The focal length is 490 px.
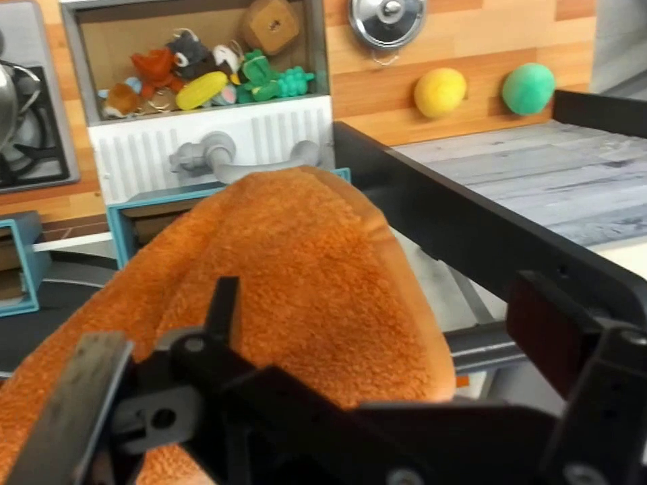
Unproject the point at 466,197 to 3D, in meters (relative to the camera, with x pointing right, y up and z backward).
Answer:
(0.103, 0.032, -0.364)

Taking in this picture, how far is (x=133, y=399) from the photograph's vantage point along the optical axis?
0.095 m

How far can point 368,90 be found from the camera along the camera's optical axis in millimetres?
670

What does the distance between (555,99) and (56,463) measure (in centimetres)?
79.9

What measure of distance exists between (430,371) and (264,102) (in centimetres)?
52.6

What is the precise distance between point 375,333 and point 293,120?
1.604 ft

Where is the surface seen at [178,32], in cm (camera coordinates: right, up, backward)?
(-19.6, 28.4, -65.9)

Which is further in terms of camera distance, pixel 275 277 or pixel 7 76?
pixel 7 76

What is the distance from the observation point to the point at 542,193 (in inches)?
17.71

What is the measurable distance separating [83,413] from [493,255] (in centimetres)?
30.1

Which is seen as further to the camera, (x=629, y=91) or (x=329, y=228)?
(x=629, y=91)

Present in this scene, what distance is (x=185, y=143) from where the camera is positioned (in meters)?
0.632

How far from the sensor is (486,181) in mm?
502

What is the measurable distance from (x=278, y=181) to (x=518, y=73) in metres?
0.524

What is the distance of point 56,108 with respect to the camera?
22.59 inches

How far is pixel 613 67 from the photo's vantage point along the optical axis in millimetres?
1313

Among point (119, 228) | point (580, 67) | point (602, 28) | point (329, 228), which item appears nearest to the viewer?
point (329, 228)

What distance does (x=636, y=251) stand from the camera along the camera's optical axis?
0.900 feet

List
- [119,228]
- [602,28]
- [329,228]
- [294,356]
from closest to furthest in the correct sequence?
[294,356] < [329,228] < [119,228] < [602,28]

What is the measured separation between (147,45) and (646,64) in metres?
1.274

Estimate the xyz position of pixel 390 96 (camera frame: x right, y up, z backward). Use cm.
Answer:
(9.0, 19.9, -67.9)

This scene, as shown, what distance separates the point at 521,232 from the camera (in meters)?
0.306
